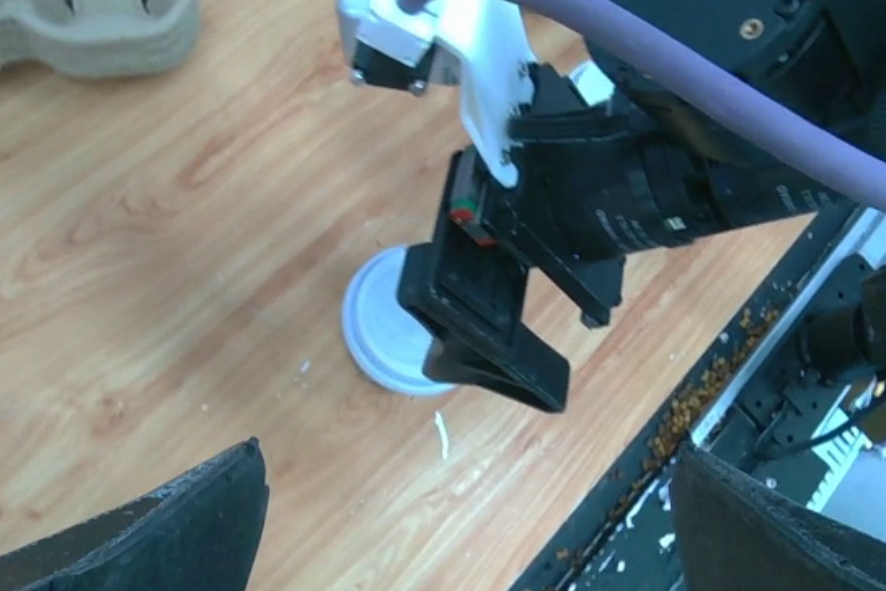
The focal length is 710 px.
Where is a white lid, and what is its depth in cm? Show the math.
Location: (387, 337)
Endpoints: (365, 265), (409, 393)
Size in pixels = sqrt((409 - 365)^2 + (393 - 265)^2) = 135 px
Actual size: about 7.8 cm
Distance from the camera = focal length * actual size / size in pixels = 710 * 7.8 / 135 = 41.0 cm
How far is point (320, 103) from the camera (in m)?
0.522
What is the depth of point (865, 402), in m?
0.615
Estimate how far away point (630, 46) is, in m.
0.146
